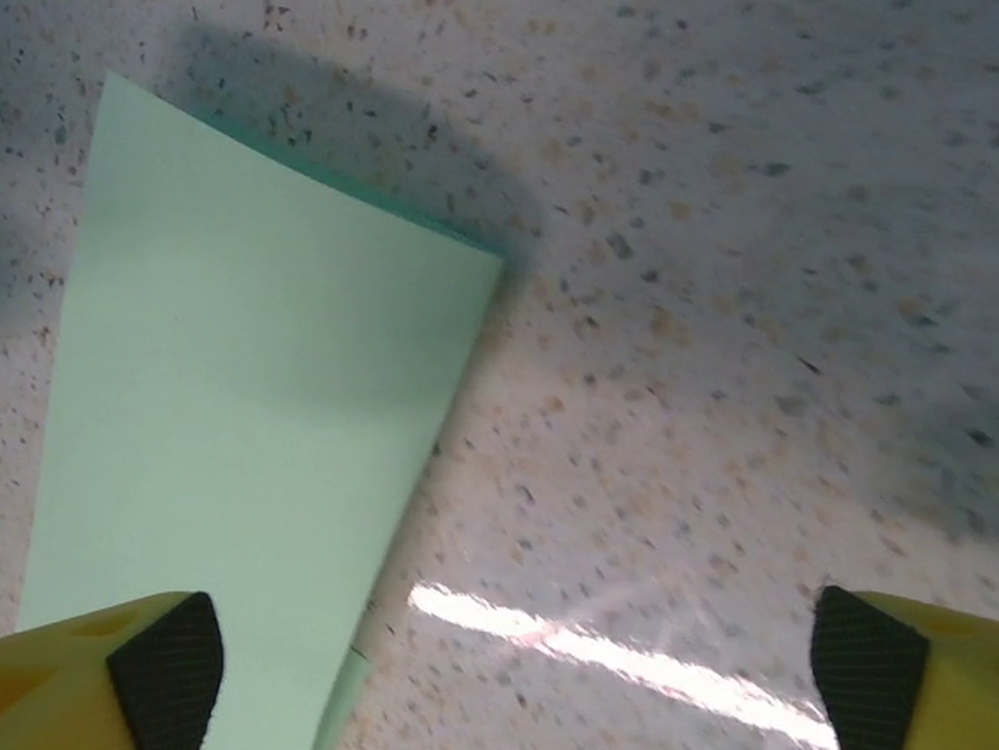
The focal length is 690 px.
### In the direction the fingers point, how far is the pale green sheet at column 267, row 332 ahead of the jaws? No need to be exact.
7cm

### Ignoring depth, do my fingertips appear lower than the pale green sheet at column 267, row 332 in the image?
yes

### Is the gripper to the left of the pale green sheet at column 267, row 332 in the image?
no

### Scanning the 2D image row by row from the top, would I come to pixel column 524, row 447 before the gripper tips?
yes

